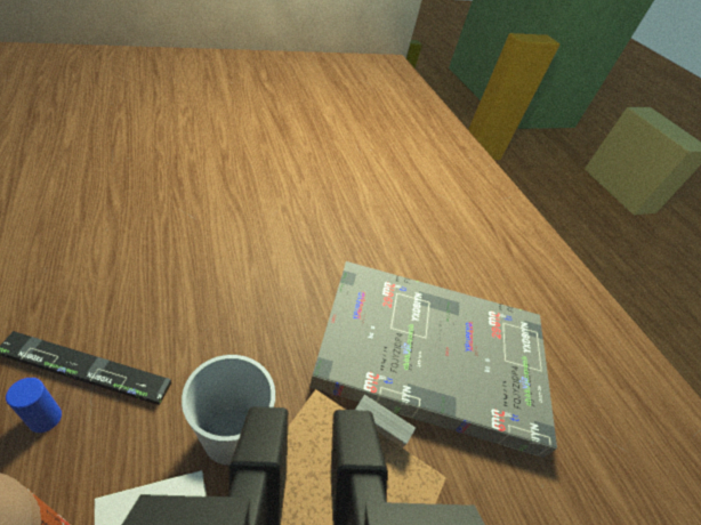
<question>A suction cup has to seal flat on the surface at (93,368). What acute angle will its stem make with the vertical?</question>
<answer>about 0 deg</answer>
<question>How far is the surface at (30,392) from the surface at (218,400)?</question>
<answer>about 14.5 centimeters</answer>
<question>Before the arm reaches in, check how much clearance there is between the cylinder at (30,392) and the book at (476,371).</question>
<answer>about 22.1 centimeters</answer>
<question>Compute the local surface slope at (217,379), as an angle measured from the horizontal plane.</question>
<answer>about 82 deg</answer>
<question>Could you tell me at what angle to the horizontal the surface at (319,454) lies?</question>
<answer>about 0 deg</answer>
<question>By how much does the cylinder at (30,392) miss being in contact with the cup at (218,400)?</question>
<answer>about 11.7 centimeters</answer>
